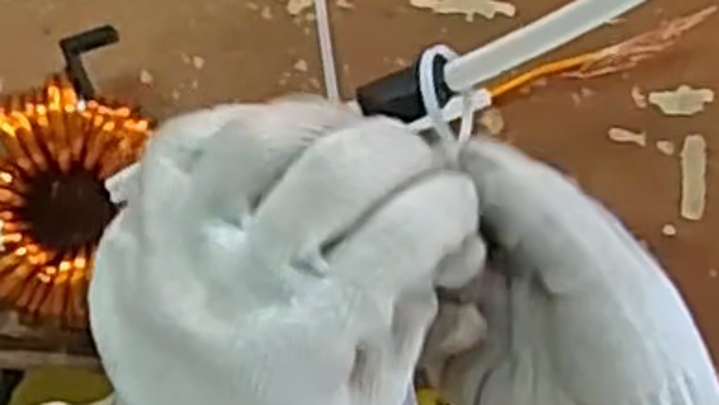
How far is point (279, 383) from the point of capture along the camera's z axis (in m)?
0.290

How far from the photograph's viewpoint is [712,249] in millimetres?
435

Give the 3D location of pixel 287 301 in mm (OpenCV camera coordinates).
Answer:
(-18, 25, 287)

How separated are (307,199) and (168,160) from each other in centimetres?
4.4

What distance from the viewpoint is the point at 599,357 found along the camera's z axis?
0.336 m

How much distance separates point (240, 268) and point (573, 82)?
195 millimetres

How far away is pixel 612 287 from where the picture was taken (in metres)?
0.331

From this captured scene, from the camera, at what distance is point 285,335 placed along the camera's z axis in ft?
0.934

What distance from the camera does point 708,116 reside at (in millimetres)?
439

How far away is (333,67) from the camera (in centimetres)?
42.9

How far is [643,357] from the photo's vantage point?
13.09 inches

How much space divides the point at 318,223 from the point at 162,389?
0.063 metres

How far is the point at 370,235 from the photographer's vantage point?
11.31 inches

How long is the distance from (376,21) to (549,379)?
6.29 inches

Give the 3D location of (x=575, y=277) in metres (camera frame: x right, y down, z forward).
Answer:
(0.065, 0.023, 0.334)

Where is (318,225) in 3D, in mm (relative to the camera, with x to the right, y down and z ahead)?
(-10, 6, 285)
